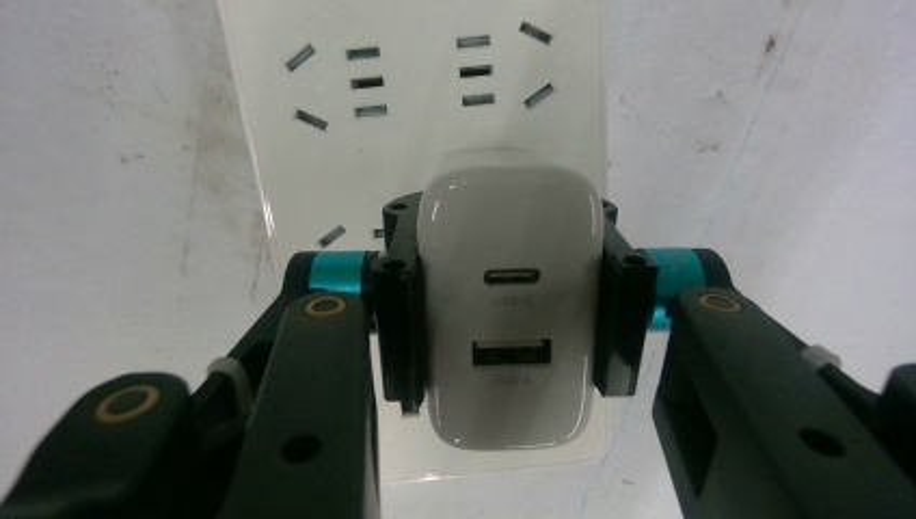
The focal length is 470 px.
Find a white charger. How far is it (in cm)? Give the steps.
Pixel: (510, 221)
Edge pixels: (426, 299), (597, 299)
Size in pixels = 597 − 426 = 171 px
Physical size ≈ 3.2 cm
Distance from the camera = focal length × physical size / size in pixels = 470 × 3.2 / 171 = 8.8 cm
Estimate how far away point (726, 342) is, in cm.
6.5
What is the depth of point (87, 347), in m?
0.157
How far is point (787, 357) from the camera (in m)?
0.061
